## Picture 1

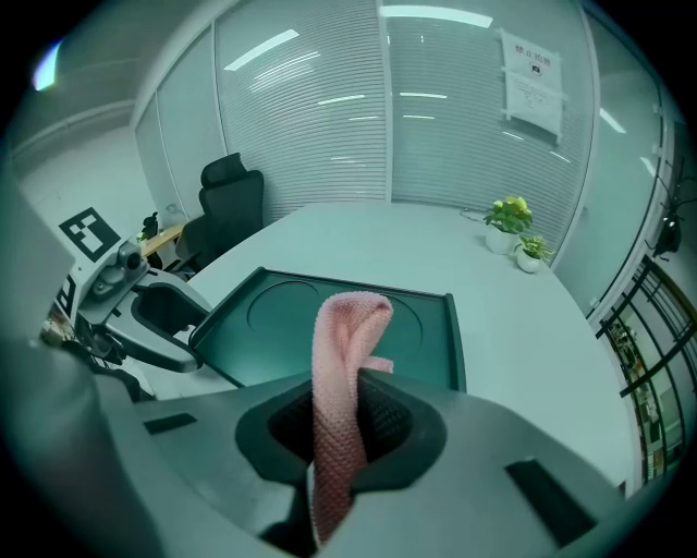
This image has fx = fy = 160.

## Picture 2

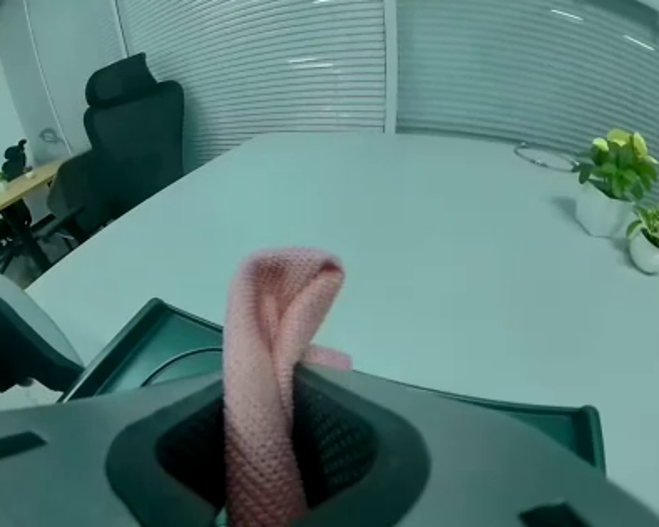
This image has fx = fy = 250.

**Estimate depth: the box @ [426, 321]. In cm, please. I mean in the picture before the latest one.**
In camera coordinates, the box @ [426, 321] has a depth of 13.9 cm.

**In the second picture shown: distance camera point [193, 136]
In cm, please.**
The range from the camera to point [193, 136] is 85.0 cm.

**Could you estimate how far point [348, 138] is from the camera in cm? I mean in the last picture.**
From the lens, point [348, 138] is about 65.4 cm away.

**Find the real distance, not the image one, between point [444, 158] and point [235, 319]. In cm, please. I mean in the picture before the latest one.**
The 3D distance between point [444, 158] and point [235, 319] comes to 90.6 cm.

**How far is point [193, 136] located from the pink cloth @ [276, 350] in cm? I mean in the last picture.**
Point [193, 136] and the pink cloth @ [276, 350] sit about 107.2 cm from each other.

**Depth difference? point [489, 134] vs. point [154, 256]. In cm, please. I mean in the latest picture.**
The range offset of point [489, 134] beyond point [154, 256] is 35.1 cm.

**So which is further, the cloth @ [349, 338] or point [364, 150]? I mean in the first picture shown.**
Of the cloth @ [349, 338] and point [364, 150], the more remote from the camera is point [364, 150].

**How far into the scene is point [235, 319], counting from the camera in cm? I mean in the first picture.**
From where the picture was taken, point [235, 319] is about 15.6 cm away.

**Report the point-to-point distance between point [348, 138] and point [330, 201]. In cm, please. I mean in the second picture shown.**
The distance separating point [348, 138] and point [330, 201] is roughly 37.9 cm.

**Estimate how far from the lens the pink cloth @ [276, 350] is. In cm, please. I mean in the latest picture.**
The camera is separated from the pink cloth @ [276, 350] by 9.4 cm.

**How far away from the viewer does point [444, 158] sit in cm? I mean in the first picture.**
The distance from the camera to point [444, 158] is 56.4 cm.

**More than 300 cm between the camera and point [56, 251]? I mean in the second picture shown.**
no

